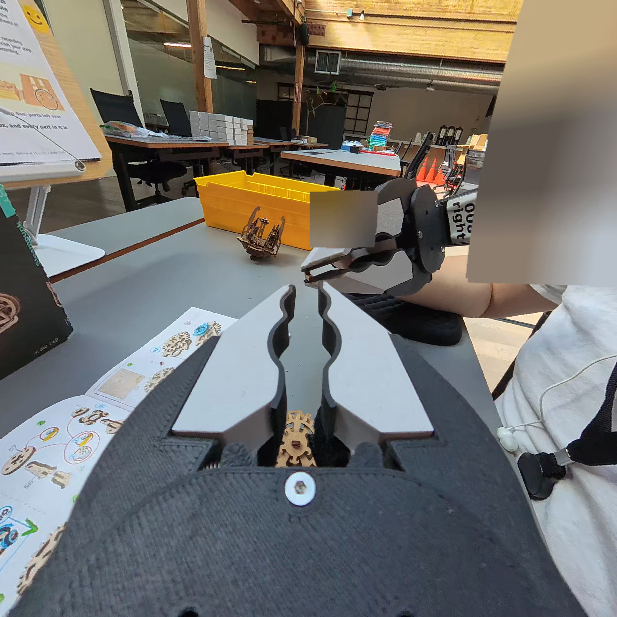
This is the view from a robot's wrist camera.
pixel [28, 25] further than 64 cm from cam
no

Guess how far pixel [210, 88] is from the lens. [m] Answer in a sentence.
The estimated depth of pixel [210, 88] from the camera is 3.911 m.

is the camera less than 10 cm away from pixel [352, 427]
yes

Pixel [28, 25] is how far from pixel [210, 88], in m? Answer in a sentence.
Going straight from pixel [210, 88] to pixel [28, 25] covers 4.791 m.

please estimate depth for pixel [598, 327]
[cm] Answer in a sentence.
The camera is separated from pixel [598, 327] by 20.6 cm.

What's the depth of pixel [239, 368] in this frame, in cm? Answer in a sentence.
Looking through the camera, pixel [239, 368] is about 8.2 cm away.

